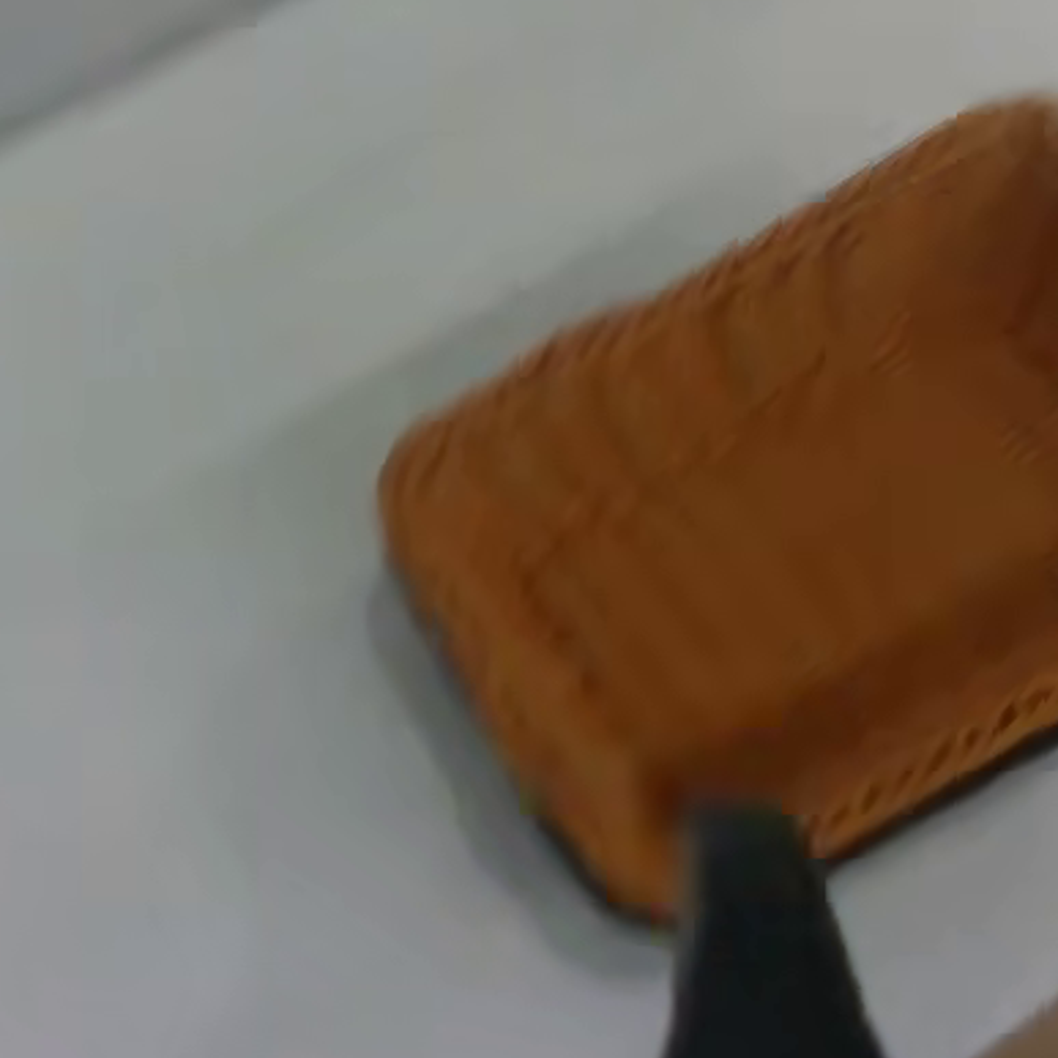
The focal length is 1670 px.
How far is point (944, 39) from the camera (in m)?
0.831
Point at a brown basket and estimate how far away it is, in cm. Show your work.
Position in the image: (843, 512)
Opposite edges: (734, 247), (1019, 742)
Size in pixels = √((1019 − 734)² + (742 − 247)²) = 571 px
Real size ≈ 22.0 cm
Distance = focal length × real size ÷ size in pixels = 1670 × 22.0 ÷ 571 = 64.3 cm
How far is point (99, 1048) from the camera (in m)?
0.633
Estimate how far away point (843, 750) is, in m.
0.650
